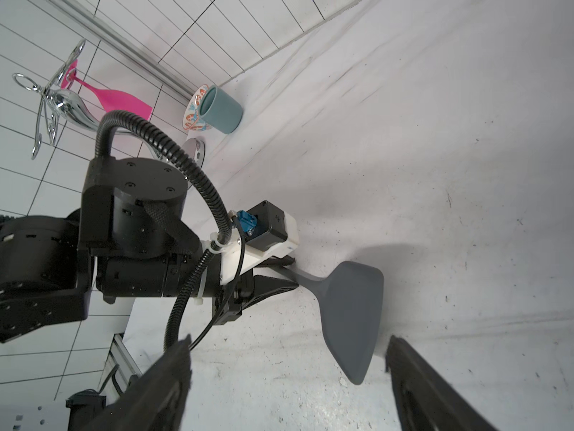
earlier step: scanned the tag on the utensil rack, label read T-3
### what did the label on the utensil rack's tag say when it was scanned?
T-3

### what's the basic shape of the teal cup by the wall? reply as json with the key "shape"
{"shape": "cylinder"}

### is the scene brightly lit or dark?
brightly lit

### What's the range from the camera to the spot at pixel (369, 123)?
It's 31.7 cm away.

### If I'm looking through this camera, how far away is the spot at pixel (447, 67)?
The spot at pixel (447, 67) sits about 26.9 cm away.

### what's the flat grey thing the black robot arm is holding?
it's a grey spatula.

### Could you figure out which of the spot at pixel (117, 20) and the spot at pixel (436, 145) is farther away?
The spot at pixel (117, 20) is the more distant one.

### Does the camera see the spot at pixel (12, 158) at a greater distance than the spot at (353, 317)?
Yes.

